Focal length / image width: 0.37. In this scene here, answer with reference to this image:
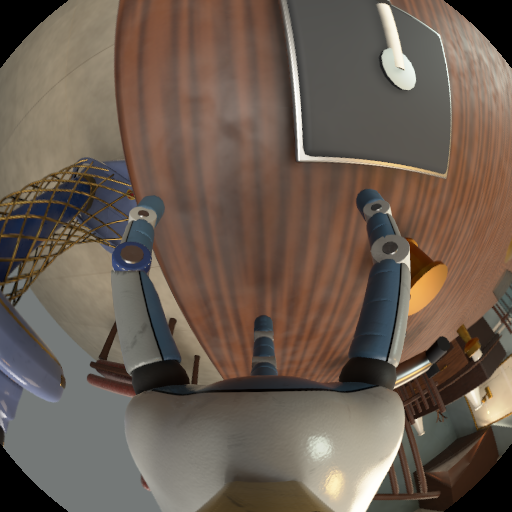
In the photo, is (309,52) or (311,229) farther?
(311,229)

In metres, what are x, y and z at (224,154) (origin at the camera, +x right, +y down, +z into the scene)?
(-0.025, -0.079, 0.134)

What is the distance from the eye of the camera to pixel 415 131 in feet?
0.327

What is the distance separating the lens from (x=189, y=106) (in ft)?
0.355

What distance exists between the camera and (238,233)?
174 millimetres

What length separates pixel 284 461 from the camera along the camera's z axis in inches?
0.60

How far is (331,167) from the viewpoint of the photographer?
0.143 metres

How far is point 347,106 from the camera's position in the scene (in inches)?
3.75

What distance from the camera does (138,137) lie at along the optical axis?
0.115 metres

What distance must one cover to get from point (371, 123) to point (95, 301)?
6.745ft

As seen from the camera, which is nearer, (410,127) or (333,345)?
(410,127)

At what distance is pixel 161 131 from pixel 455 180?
1.142ft

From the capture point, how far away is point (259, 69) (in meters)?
0.095

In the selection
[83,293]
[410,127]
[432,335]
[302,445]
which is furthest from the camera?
[83,293]

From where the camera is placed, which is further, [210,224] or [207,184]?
[210,224]

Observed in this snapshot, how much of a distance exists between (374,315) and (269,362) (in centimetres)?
9.7

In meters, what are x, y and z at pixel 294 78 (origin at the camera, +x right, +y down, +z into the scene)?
(0.026, -0.119, 0.087)

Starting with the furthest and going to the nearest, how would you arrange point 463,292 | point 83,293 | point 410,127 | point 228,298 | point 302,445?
point 83,293 > point 463,292 > point 228,298 > point 410,127 > point 302,445

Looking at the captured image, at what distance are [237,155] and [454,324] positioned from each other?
992mm

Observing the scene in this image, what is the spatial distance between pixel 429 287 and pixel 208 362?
2.277 metres

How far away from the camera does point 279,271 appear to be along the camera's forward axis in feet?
0.664

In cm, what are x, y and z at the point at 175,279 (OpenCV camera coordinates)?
(-9.0, 2.6, 19.9)

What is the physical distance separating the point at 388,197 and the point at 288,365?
1.153 feet
